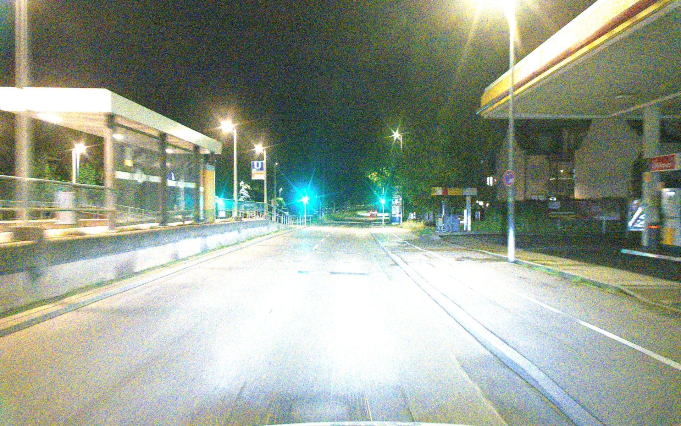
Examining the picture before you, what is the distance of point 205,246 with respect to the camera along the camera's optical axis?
1918cm

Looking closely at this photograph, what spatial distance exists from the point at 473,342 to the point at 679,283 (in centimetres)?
698

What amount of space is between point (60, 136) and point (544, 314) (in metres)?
41.0

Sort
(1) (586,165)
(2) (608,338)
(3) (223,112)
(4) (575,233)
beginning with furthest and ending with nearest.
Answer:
(3) (223,112), (1) (586,165), (4) (575,233), (2) (608,338)

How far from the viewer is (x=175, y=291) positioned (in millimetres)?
10899

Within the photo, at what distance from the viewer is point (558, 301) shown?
9.15 m

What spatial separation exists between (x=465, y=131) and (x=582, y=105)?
50.2ft

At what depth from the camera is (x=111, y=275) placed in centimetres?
1140

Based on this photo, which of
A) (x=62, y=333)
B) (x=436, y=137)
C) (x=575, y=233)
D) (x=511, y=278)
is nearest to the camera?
(x=62, y=333)

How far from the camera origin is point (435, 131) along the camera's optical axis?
36.7 meters

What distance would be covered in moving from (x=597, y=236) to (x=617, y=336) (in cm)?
2569

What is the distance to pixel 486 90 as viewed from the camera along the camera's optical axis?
73.0ft

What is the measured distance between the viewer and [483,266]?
15032 mm

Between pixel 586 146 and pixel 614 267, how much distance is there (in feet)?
95.8

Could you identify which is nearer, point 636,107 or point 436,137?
point 636,107

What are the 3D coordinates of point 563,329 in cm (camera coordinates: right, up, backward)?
(271, -142, -713)

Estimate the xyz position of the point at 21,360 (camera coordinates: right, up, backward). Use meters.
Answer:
(-3.32, -1.47, -5.86)

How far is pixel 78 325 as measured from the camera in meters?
7.72

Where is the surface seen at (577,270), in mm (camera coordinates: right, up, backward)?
(5661, -1422, -14005)

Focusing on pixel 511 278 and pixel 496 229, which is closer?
pixel 511 278

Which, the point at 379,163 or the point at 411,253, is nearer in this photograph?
the point at 411,253

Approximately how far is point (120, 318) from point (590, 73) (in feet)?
43.1

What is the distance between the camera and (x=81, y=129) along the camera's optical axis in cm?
1448
